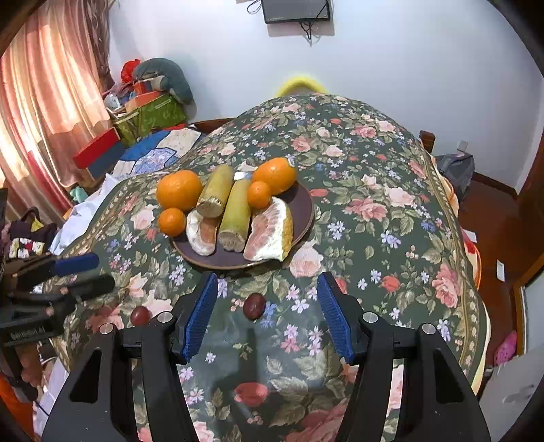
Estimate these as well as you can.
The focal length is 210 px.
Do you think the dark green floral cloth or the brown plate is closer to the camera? Pretty sure it's the dark green floral cloth.
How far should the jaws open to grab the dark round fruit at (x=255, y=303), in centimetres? About 2.1cm across.
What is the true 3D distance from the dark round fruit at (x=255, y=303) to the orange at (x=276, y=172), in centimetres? Around 16.4cm.
